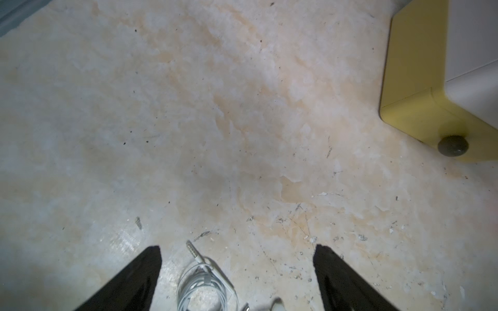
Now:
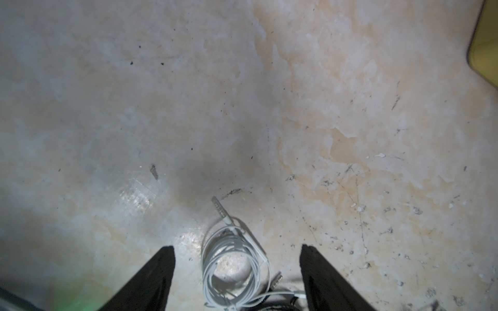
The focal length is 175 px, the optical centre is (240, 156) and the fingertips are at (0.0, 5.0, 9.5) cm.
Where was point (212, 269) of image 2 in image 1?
[185, 304]
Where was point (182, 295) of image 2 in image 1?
out of view
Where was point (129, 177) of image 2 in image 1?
[118, 229]
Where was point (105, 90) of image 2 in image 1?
[103, 164]
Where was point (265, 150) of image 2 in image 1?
[228, 198]
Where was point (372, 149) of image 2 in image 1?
[315, 189]
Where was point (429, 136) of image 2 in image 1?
[360, 175]
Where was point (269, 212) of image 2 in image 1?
[234, 249]
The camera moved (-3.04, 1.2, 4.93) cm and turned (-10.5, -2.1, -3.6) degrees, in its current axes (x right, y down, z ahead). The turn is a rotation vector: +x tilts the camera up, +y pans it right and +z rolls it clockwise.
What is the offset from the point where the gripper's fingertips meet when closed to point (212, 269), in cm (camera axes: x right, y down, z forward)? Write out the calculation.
Same point in image 1: (185, 304)
Lens distortion: small
Without the rotation = (185, 304) rotated by (10.5, 2.1, 3.6) degrees = (191, 252)
Parallax in x = 191 - 212 = -21 px
Pixels from centre = 191 - 240 = -49 px
Depth = (focal length · move right - pixels from centre · move ahead) / parallax = (175 · (-3.04) - (-49) · 4.93) / (-21) = (-532 - (-241.57)) / (-21) = -290.43 / (-21) = 13.8 cm
Right of the camera ≈ -2.2 cm
Down from the camera ≈ 8.4 cm
From the fingertips = (right, down, depth) - fingertips = (-2.2, 8.4, 13.8) - (0.0, 5.0, 9.5) = (-2.2, 3.4, 4.3) cm
Between the fingers? no
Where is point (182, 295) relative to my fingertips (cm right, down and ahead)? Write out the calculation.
Same point in image 1: out of view, so can't triangulate
Estimated depth ≈ 14.2 cm
Right of the camera ≈ -4.8 cm
Down from the camera ≈ 10.6 cm
From the fingertips = (right, down, depth) - fingertips = (-4.8, 10.6, 14.2) - (0.0, 5.0, 9.5) = (-4.8, 5.6, 4.7) cm
Between the fingers? no
